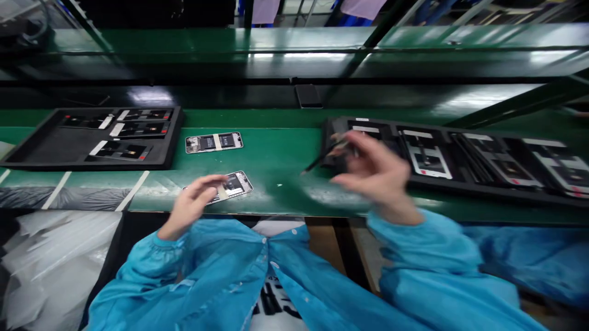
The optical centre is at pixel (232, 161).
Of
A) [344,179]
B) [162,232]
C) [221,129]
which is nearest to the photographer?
[344,179]

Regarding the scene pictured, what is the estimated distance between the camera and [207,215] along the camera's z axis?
573mm

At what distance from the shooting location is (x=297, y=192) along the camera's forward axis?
1.192 ft

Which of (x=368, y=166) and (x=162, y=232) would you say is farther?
(x=162, y=232)

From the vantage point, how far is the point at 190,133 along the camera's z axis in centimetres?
45.9

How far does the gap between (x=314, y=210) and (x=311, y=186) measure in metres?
0.074

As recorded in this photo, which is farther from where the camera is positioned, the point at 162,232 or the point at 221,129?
the point at 221,129

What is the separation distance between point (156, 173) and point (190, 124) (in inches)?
9.36

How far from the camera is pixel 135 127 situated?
17.30 inches

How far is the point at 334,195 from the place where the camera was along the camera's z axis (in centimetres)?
35.8

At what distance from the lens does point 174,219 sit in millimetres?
248

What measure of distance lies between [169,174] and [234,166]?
0.613ft

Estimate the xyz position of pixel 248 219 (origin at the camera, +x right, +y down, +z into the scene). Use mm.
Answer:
(67, 318, 589)

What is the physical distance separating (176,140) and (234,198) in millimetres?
288

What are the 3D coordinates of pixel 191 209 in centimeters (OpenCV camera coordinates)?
(-6.7, 10.7, 24.1)

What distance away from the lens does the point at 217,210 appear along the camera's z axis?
35.3 cm

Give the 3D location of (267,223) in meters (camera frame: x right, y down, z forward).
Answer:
(0.123, 0.286, 0.497)

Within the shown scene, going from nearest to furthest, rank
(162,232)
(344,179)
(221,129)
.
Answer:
1. (344,179)
2. (162,232)
3. (221,129)

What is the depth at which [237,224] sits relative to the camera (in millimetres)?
496

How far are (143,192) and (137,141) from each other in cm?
20.3

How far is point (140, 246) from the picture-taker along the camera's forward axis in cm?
27.2

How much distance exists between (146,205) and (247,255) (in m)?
0.288
